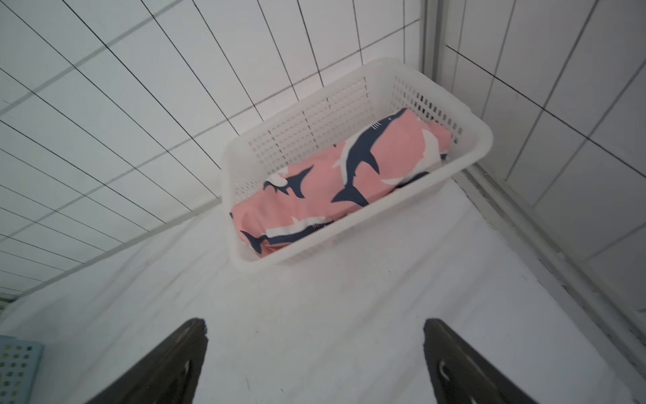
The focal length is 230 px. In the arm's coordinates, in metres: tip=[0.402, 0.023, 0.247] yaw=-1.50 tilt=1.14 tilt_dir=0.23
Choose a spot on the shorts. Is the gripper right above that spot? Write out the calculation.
Shorts: at (336, 175)
Going straight down, the gripper lands at: (381, 366)
Gap right in the picture ≈ -0.018 m
Gap up in the picture ≈ 0.208 m
Picture right, in the arm's axes = (cos(yaw), sin(yaw)) = (cos(-1.50), sin(-1.50)) = (0.071, -0.997)
Picture up, in the arm's axes = (-sin(yaw), cos(yaw)) = (0.997, 0.071)
Move = gap right × picture right + gap up × picture up = -0.018 × (0.071, -0.997) + 0.208 × (0.997, 0.071) = (0.206, 0.033) m
New position = tip + move = (0.402, 0.023) + (0.206, 0.033) = (0.608, 0.056) m
Distance to move = √(0.206² + 0.033²) = 0.209 m
Lined up (within 0.02 m)? 0.209 ≥ 0.02, so no
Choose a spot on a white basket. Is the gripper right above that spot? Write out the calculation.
White basket: at (315, 118)
Going straight down, the gripper lands at: (381, 366)
Gap right in the picture ≈ -0.058 m
Gap up in the picture ≈ 0.378 m
Picture right, in the arm's axes = (cos(yaw), sin(yaw)) = (cos(-1.50), sin(-1.50)) = (0.071, -0.997)
Picture up, in the arm's axes = (-sin(yaw), cos(yaw)) = (0.997, 0.071)
Move = gap right × picture right + gap up × picture up = -0.058 × (0.071, -0.997) + 0.378 × (0.997, 0.071) = (0.373, 0.085) m
New position = tip + move = (0.402, 0.023) + (0.373, 0.085) = (0.775, 0.108) m
Distance to move = √(0.373² + 0.085²) = 0.383 m
Lined up (within 0.02 m)? 0.383 ≥ 0.02, so no
